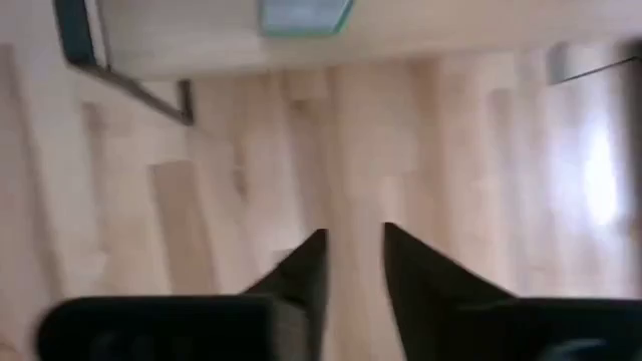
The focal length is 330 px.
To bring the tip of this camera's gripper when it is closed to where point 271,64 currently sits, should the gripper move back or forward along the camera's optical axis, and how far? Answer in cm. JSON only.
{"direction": "forward", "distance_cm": 6.5}

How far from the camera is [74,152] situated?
0.289m

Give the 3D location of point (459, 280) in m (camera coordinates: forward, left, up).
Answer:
(0.065, -0.027, -0.020)

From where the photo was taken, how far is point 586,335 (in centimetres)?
3.4

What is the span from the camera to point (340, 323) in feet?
1.107

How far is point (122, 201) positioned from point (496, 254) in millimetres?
392

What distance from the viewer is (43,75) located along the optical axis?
0.927 feet

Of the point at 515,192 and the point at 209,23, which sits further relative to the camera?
the point at 515,192

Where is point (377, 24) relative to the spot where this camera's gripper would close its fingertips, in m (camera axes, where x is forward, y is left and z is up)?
(0.074, -0.018, 0.107)

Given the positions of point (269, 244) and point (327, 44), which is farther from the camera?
point (269, 244)

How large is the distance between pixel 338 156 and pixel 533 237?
0.247 metres

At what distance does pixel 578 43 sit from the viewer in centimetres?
20.6

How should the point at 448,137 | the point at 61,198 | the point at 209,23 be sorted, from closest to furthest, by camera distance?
the point at 209,23 → the point at 61,198 → the point at 448,137

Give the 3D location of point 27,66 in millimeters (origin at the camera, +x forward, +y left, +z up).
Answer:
(280, 262, 100)

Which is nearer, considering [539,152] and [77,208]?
[77,208]

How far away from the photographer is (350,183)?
1.091 feet

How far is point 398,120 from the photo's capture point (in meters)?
0.340

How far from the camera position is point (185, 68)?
167 millimetres

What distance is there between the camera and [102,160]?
0.961ft

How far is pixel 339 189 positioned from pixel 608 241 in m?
0.339

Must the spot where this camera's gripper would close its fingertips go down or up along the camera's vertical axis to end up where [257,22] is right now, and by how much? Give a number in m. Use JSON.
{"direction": "up", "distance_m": 0.103}

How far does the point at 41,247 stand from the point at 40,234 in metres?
0.012

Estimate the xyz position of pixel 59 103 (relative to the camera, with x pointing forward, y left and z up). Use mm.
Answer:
(285, 239, 69)

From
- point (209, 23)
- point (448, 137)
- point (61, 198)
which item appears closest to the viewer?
point (209, 23)

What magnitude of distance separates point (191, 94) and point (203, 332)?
0.309m

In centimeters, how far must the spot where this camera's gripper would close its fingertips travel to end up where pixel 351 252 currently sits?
23.4

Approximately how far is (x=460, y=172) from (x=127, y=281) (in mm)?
352
